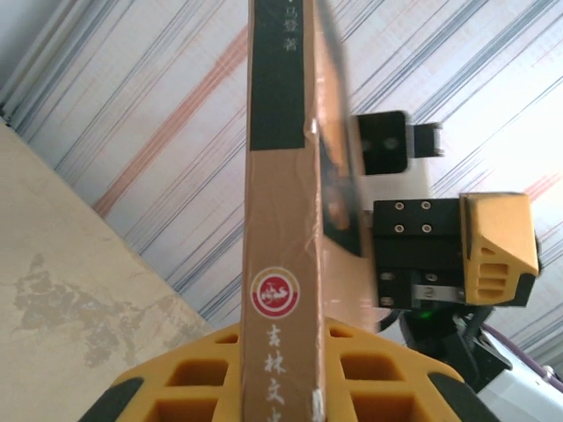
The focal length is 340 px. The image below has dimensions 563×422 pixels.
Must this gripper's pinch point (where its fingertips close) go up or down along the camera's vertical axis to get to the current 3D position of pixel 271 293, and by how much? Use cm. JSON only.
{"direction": "up", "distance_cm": 2.0}

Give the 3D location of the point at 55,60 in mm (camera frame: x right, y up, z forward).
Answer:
(-411, 275, 627)

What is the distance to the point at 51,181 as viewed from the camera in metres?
0.584

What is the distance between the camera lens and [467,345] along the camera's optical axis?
0.267 meters

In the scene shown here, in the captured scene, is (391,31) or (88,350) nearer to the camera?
(88,350)

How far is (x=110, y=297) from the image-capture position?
0.507m

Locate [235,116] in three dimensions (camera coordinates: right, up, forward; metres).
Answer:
(-0.076, 0.165, 0.612)

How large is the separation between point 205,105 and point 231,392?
1.999 ft

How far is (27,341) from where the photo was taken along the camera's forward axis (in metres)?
0.377

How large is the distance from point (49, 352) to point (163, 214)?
32.3 cm

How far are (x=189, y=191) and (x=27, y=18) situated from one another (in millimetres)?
417

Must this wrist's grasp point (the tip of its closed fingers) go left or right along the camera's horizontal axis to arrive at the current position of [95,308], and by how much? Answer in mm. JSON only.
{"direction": "left", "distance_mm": 255}

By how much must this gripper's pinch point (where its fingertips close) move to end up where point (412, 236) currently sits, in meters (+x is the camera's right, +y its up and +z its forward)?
(0.083, 0.017, 0.119)

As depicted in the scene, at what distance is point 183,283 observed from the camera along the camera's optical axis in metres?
0.691

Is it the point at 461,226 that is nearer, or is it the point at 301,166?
the point at 301,166

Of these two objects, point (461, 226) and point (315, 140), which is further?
point (461, 226)

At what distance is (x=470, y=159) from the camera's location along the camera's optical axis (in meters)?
0.582

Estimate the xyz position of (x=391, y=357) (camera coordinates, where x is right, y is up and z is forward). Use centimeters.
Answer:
(2.3, -3.0, 6.9)

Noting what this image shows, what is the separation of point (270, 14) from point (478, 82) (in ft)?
1.988

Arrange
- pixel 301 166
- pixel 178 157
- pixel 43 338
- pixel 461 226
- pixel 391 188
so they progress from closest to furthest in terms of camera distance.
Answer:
pixel 301 166 → pixel 461 226 → pixel 391 188 → pixel 43 338 → pixel 178 157

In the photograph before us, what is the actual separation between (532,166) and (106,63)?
0.768 m

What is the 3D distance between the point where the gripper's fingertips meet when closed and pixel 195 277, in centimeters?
62.3

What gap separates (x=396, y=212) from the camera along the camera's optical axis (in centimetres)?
21.8

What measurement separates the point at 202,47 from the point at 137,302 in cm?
44.3

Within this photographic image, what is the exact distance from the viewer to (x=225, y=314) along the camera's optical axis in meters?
0.694

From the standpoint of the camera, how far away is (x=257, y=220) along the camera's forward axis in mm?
61

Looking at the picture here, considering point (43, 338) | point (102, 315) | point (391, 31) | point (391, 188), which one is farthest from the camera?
point (391, 31)
